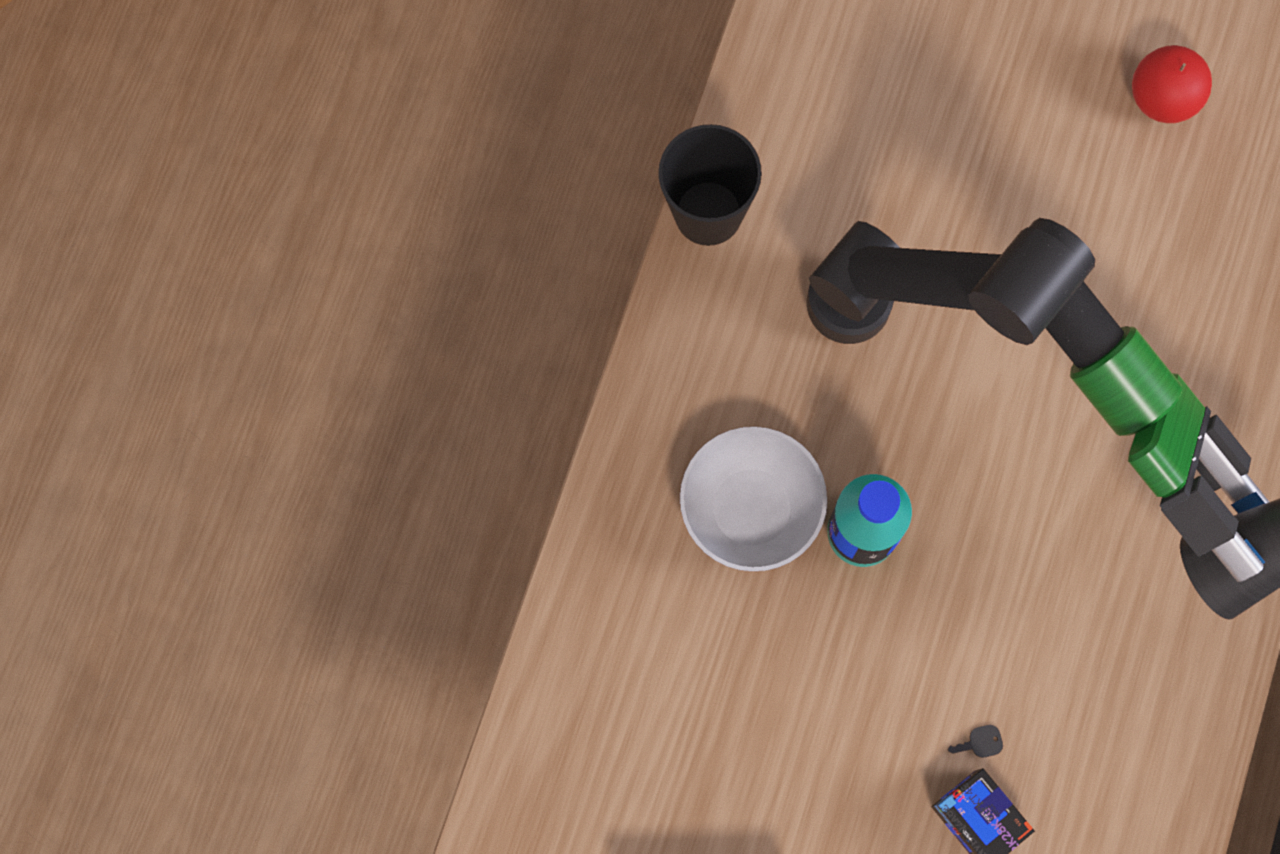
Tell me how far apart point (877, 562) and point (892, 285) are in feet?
0.80

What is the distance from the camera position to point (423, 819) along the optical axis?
210.0cm

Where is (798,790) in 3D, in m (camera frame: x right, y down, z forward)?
(0.125, 0.286, 1.470)

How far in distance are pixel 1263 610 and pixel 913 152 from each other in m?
0.47

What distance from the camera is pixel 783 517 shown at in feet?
4.97

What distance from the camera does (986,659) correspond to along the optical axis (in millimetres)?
1489

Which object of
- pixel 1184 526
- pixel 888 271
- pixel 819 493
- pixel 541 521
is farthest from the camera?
pixel 541 521

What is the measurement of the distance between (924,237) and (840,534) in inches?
11.36

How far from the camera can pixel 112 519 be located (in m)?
2.19

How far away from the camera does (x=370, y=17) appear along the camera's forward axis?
2321 mm

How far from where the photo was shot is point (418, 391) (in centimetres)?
221.2

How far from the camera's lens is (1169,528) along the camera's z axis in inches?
59.43

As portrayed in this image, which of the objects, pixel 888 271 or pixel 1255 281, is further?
pixel 1255 281

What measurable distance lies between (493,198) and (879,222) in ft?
2.61

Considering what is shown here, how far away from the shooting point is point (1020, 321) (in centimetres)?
122.4

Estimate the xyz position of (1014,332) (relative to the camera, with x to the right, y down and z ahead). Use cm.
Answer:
(25.0, -6.3, 124.9)

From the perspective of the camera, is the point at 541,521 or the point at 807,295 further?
the point at 541,521
